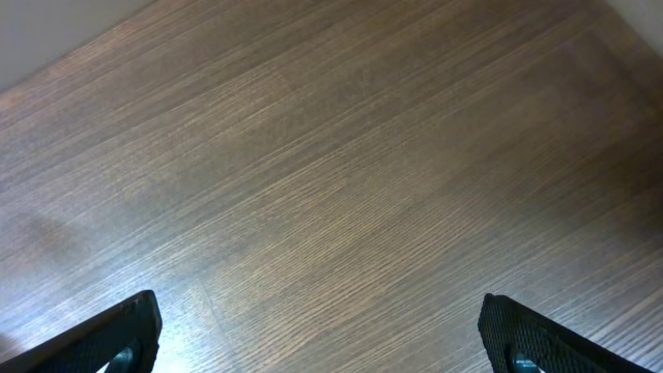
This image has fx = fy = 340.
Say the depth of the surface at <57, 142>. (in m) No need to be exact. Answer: 0.34
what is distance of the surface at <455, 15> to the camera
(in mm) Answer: 340
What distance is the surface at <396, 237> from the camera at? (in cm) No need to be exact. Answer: 30
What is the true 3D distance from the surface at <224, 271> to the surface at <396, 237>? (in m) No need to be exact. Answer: 0.16
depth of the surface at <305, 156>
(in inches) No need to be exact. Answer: 13
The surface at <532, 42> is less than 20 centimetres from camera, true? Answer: No.
